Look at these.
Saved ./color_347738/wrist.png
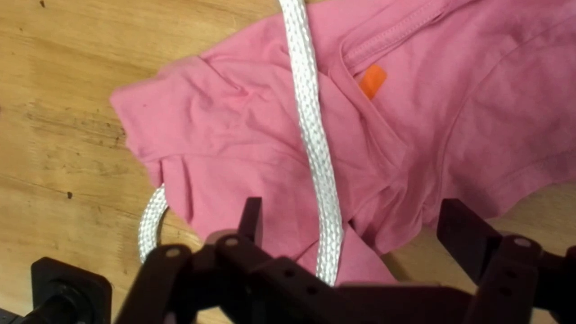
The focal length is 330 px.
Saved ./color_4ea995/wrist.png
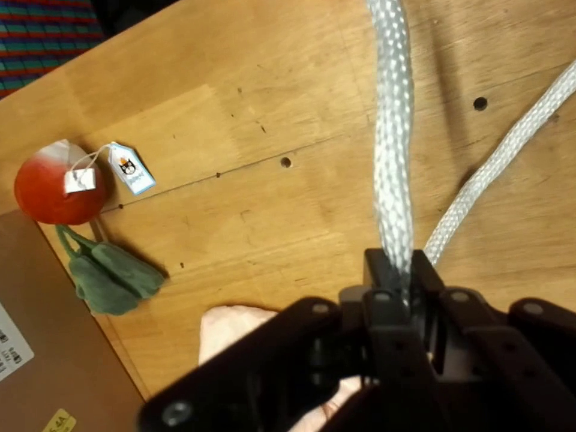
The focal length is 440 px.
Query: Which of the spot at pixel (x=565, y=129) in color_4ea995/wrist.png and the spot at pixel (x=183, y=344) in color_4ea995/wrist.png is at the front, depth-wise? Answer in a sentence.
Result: It's the spot at pixel (x=565, y=129) in color_4ea995/wrist.png.
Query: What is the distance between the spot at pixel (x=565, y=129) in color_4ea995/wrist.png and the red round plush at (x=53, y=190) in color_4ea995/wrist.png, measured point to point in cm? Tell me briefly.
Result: Roughly 42.5 cm.
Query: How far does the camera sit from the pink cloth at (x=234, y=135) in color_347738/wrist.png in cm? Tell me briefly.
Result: Depth: 19.7 cm.
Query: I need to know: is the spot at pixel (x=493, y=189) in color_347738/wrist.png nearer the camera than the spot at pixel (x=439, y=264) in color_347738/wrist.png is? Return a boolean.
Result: true
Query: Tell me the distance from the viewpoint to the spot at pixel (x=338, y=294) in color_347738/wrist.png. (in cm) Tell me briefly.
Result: Estimated at 8.3 cm.
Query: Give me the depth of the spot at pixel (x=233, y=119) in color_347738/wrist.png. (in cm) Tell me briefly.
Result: Roughly 19.8 cm.
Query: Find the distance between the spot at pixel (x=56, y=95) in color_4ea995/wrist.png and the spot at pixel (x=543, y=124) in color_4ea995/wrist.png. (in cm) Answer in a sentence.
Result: My estimate is 44.9 cm.
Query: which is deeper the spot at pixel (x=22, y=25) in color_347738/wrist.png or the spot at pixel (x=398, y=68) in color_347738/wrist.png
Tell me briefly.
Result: The spot at pixel (x=22, y=25) in color_347738/wrist.png, by depth.
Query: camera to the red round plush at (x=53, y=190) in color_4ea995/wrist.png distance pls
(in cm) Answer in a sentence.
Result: It's roughly 41.9 cm from the lens.
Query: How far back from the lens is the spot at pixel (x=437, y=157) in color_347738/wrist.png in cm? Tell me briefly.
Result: Approximately 19.7 cm.
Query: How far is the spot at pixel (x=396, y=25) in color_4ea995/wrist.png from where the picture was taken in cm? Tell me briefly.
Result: About 15.7 cm from the camera.
